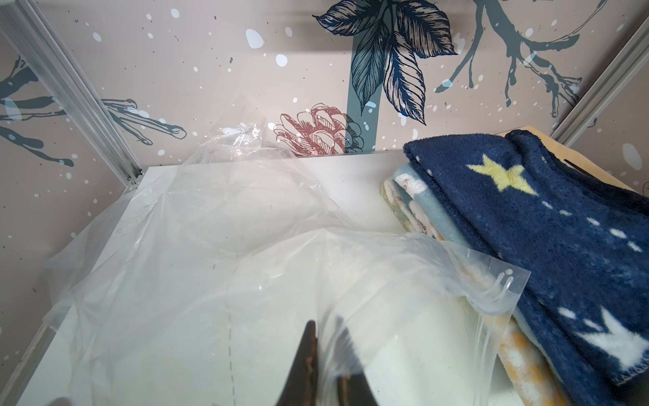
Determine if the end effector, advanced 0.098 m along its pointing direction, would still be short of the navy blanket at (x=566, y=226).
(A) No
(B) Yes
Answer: B
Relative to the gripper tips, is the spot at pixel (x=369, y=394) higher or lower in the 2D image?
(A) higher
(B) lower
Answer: B
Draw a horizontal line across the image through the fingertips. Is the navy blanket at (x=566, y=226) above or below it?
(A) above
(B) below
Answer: A
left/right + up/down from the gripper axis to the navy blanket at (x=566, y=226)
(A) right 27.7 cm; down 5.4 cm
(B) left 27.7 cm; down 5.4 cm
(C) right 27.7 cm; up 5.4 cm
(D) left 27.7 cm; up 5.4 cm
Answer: A
